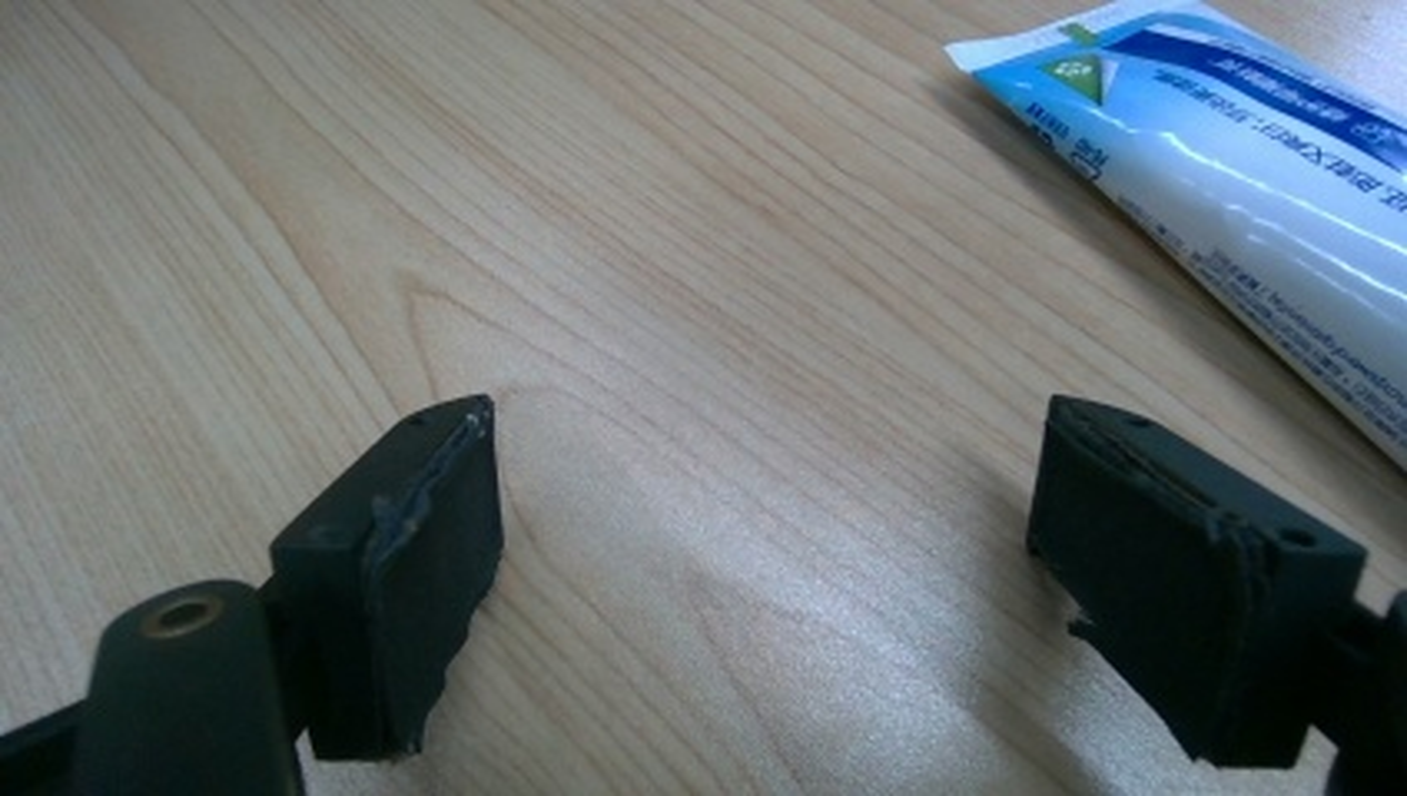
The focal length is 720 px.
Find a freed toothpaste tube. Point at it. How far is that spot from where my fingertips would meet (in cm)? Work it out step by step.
Where the fingertips would meet: at (759, 439), depth ≈ 11.2 cm
Freed toothpaste tube: at (1249, 157), depth ≈ 11.2 cm
Ahead = object depth - fingertip depth = 11.2 - 11.2 = 0.0 cm
Right of the fingertips ≈ 7.7 cm
Down from the fingertips ≈ -4.4 cm
Straight-line distance = √(ahead² + right² + down²) = √(0.0² + 7.7² + (-4.4)²) = 8.9 cm
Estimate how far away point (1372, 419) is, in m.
0.10
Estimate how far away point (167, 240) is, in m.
0.13
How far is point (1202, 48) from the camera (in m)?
0.13
